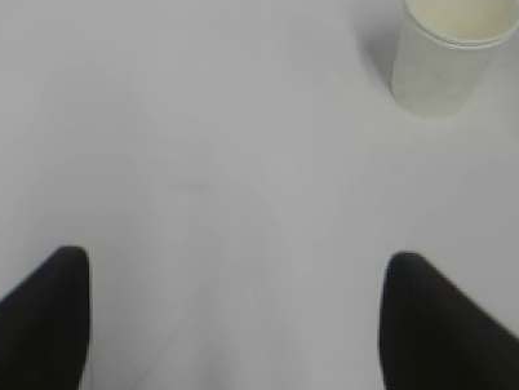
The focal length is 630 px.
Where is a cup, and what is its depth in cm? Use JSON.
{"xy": [464, 10], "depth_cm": 42.1}
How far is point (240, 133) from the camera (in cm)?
44.1
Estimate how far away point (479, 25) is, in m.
0.416
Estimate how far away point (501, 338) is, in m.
0.088
